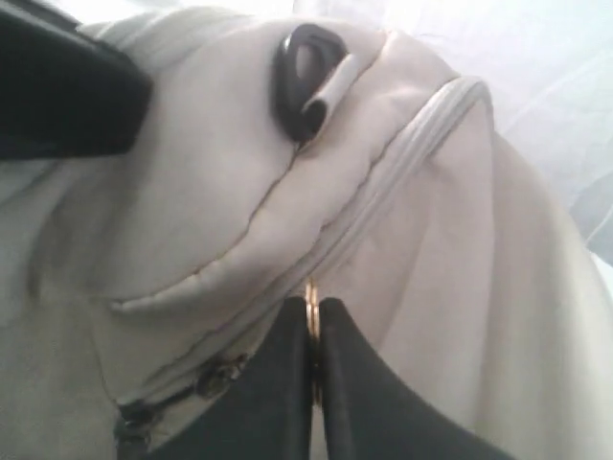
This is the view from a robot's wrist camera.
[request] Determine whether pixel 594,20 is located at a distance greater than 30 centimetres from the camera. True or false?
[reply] true
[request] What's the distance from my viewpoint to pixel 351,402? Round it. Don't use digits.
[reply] seven centimetres
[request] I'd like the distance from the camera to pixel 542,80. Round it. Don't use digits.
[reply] fifty-four centimetres
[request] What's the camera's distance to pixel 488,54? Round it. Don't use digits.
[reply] fifty-eight centimetres
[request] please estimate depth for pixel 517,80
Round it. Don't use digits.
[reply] fifty-six centimetres
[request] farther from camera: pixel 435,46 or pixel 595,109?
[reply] pixel 435,46
